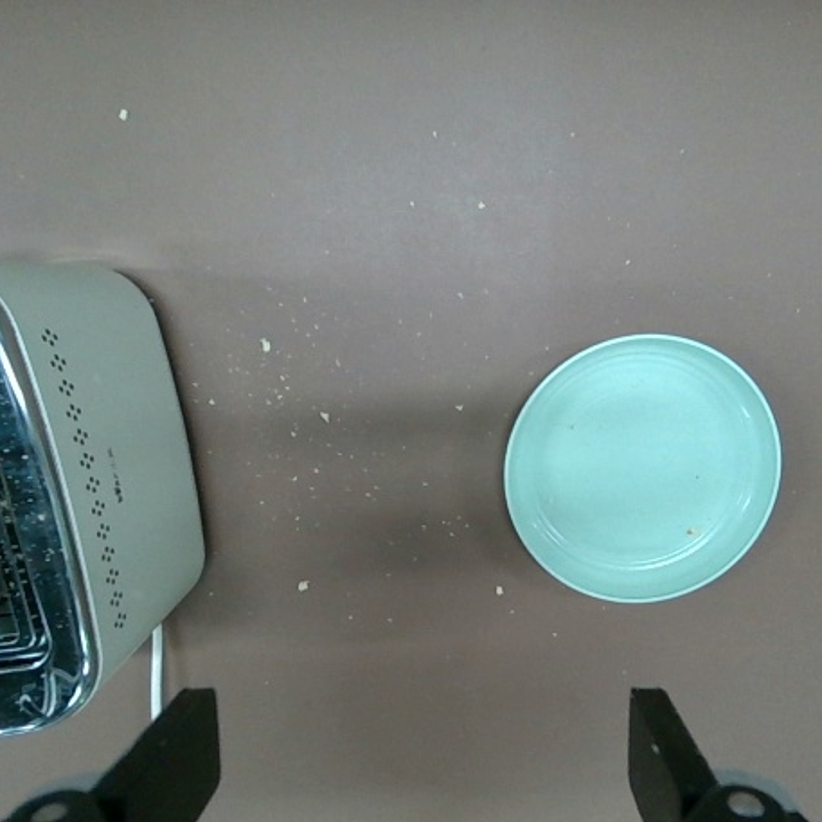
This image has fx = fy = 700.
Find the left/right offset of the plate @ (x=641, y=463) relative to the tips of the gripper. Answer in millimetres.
136mm to the right
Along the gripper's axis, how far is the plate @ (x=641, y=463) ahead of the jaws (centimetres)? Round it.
35cm
